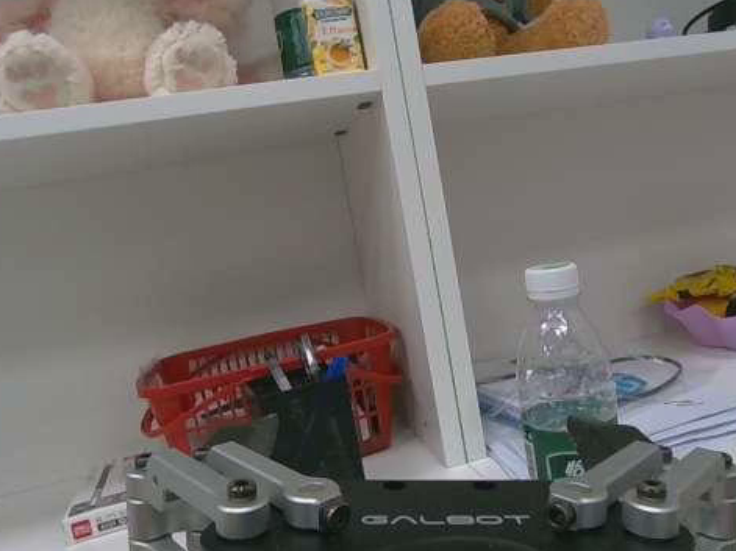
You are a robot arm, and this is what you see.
The camera depth at the spot at [214, 30] is fifty centimetres.
Of the spot at [452, 7] and the spot at [288, 228], the camera is closer to the spot at [452, 7].
Measured from the camera, the spot at [222, 186] is seventy-one centimetres away.
Measured in 3D, the distance from the spot at [214, 30] to the spot at [416, 63] is sixteen centimetres.
Of the spot at [416, 63] and the spot at [138, 425], the one farther from the camera is the spot at [138, 425].
The z-distance from the camera to the spot at [199, 141] is fifty-nine centimetres.
